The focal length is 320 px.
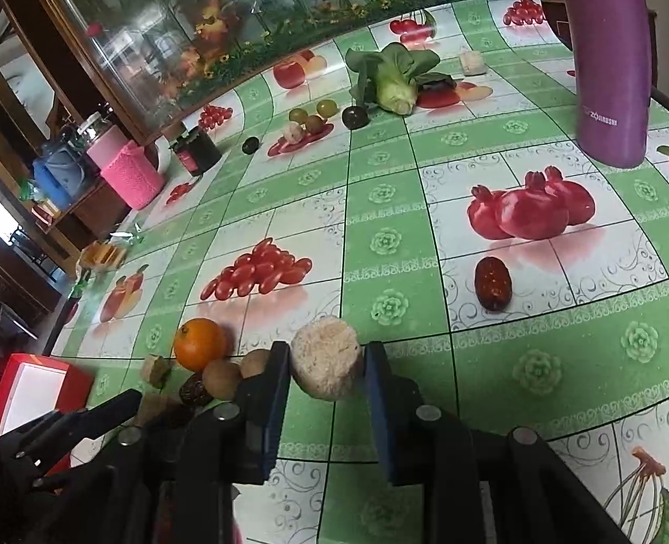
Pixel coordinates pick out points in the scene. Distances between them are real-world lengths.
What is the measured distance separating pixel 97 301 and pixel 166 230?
136mm

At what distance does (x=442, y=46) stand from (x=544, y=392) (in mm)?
475

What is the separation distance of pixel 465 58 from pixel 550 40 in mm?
198

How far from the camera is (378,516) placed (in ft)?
0.343

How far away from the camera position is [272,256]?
0.237 m

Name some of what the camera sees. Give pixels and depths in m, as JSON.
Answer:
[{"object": "leafy cabbage", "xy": [394, 73], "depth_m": 0.297}, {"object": "lone date", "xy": [492, 284], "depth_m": 0.136}]

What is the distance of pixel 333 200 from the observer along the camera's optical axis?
9.89 inches

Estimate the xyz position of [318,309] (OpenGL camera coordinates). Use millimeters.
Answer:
(-9, -22, -189)

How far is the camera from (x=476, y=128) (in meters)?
0.245

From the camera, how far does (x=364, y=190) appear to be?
0.244m

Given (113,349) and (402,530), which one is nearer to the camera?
(402,530)

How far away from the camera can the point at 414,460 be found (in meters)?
0.066

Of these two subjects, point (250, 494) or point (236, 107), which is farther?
point (236, 107)

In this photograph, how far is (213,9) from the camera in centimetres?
86.3

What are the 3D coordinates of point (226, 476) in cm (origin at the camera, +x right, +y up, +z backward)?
(-2.4, -4.7, -6.1)

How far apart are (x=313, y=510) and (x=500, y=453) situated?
0.093 m

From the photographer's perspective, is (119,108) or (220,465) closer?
(220,465)

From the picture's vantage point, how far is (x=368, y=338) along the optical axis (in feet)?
0.538
